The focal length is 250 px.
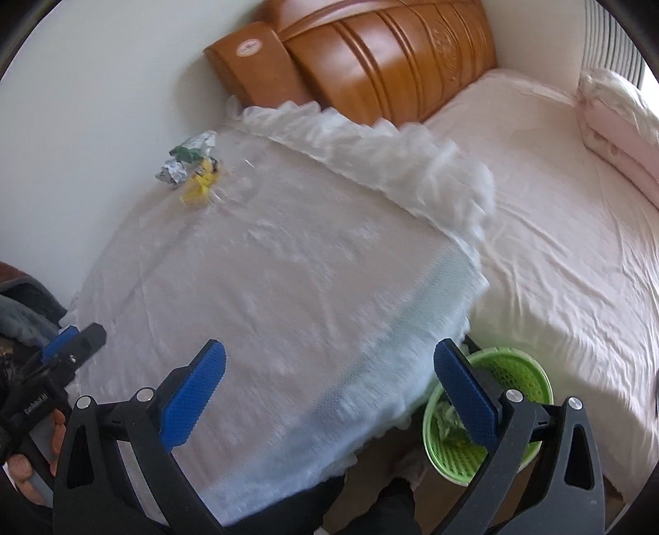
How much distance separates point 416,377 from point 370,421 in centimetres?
5.5

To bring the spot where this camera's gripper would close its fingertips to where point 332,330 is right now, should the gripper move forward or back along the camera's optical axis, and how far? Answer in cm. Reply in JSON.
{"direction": "forward", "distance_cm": 6.5}

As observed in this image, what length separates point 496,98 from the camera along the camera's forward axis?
711 mm

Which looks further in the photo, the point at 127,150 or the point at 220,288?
the point at 127,150

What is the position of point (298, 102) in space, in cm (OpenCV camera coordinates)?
(-6.7, -38.1, 47.9)

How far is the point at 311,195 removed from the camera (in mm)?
268

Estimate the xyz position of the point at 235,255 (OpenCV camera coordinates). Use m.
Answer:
(-0.101, -0.017, 0.263)

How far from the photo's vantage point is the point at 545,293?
0.40 m

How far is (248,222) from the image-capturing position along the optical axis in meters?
0.28

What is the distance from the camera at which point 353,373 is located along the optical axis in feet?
0.59

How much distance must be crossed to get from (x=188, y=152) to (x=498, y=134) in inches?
35.28

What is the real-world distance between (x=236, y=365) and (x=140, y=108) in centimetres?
56.4

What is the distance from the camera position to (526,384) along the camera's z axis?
14.71 inches

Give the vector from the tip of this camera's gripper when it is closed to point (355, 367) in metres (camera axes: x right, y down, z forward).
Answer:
(0.019, 0.035, 0.050)

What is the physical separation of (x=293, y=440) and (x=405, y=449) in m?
0.84

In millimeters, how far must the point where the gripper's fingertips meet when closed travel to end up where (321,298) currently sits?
82

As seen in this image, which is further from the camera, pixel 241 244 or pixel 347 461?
pixel 347 461

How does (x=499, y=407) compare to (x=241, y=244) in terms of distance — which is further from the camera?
(x=241, y=244)

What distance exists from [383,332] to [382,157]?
0.583 feet

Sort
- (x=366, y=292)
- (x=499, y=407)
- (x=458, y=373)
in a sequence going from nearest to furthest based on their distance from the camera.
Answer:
(x=499, y=407)
(x=458, y=373)
(x=366, y=292)

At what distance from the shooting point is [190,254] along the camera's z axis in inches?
11.47

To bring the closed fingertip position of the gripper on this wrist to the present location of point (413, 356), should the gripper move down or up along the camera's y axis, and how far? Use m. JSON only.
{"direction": "down", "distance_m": 0.032}

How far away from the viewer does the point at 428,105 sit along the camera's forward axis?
69.8 cm

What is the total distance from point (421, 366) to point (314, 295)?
110 millimetres

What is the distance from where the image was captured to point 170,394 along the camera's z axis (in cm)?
6.9

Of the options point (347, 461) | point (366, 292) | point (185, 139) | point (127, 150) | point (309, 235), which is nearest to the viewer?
point (366, 292)

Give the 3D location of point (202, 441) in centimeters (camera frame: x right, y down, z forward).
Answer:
(-11.8, 16.0, 17.7)
